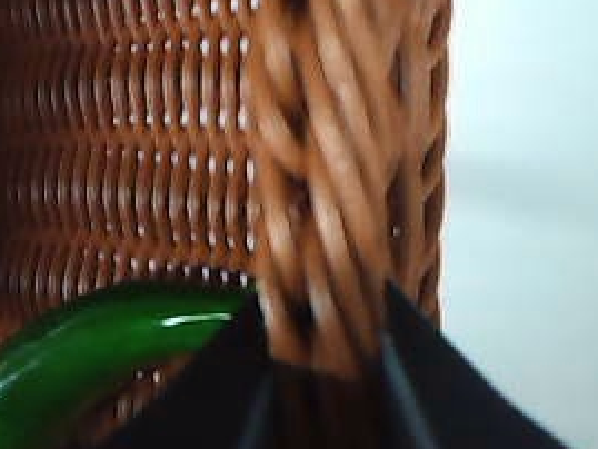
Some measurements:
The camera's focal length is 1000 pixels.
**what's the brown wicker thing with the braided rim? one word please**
basket

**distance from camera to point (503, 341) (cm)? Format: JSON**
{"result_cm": 27.7}

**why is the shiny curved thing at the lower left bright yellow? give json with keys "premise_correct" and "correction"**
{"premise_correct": false, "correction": "the shiny curved thing at the lower left is green, not yellow"}

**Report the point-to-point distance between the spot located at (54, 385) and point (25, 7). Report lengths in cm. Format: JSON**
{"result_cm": 9.8}

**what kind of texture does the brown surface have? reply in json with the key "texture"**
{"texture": "woven"}

